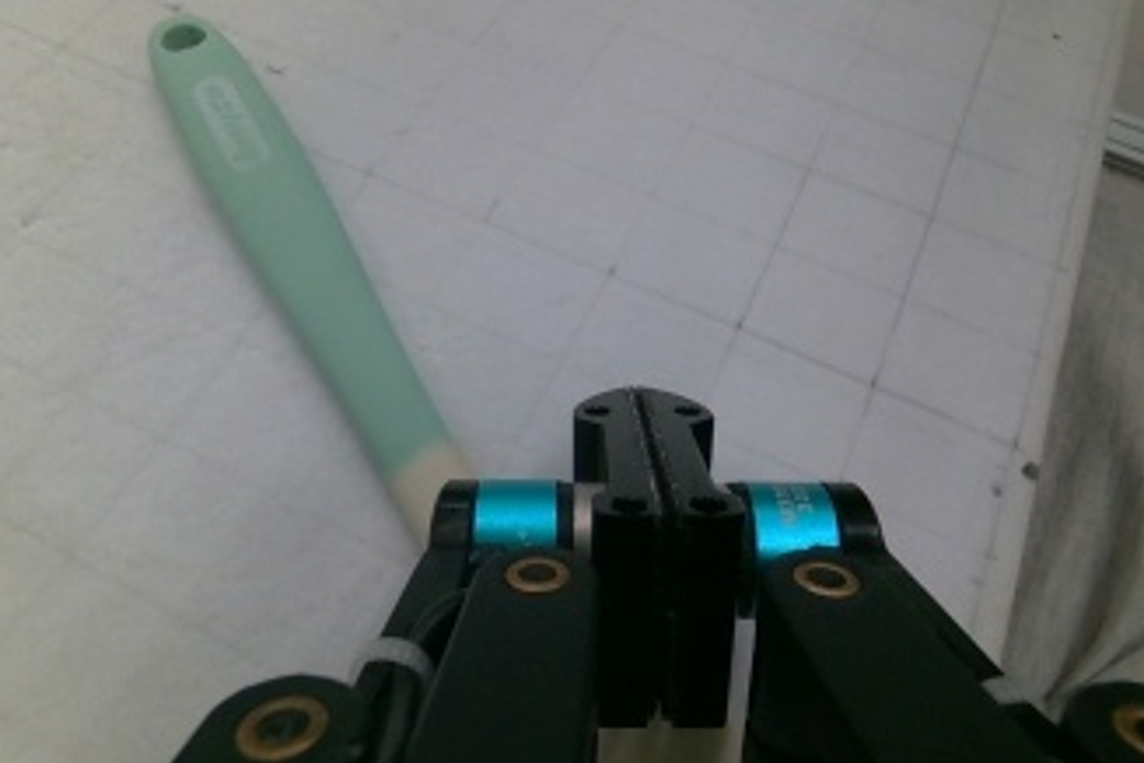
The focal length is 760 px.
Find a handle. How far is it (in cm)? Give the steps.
Location: (309, 264)
Edge pixels: (268, 297), (356, 246)
Size in the image = √((356 − 268)² + (297 − 246)²) = 102 px
True size ≈ 1.7 cm
Depth = focal length × true size / size in the image = 760 × 1.7 / 102 = 12.7 cm
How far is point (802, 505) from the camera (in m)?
0.080
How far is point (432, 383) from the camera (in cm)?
12.0
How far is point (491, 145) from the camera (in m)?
0.143
